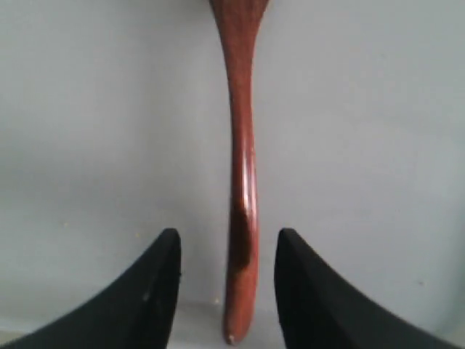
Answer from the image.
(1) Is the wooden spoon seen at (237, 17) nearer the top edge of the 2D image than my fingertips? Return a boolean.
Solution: True.
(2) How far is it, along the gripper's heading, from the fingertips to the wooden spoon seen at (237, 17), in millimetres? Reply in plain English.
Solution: The forward offset of the wooden spoon seen at (237, 17) from the gripper's fingertips along the tool axis is 40 mm.
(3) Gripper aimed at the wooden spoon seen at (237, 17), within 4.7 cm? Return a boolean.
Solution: False
